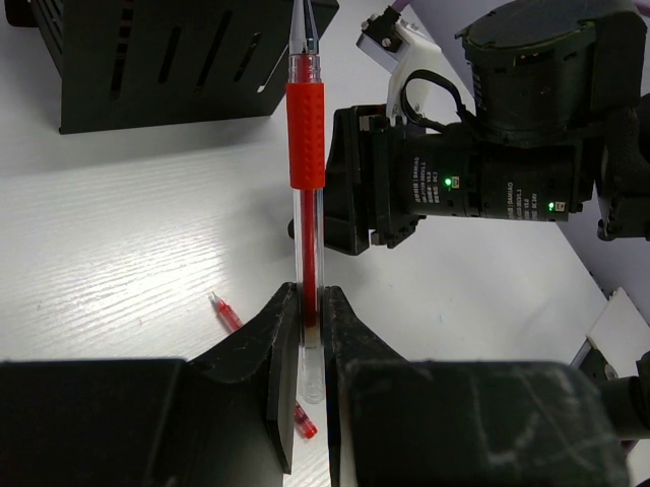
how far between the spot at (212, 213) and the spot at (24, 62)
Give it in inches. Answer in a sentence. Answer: Going straight from the spot at (212, 213) to the spot at (24, 62) covers 6.7 in.
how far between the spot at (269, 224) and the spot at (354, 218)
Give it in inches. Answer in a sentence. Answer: Going straight from the spot at (269, 224) to the spot at (354, 218) covers 3.8 in.
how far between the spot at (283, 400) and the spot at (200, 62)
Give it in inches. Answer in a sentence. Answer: Going straight from the spot at (283, 400) to the spot at (200, 62) covers 10.7 in.
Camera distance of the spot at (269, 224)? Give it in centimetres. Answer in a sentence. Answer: The range from the camera to the spot at (269, 224) is 34.0 cm.
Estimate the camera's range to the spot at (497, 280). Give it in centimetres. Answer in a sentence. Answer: In camera coordinates, the spot at (497, 280) has a depth of 48.4 cm.
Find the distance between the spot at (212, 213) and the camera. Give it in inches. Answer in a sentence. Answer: The camera sees the spot at (212, 213) at a depth of 12.5 in.
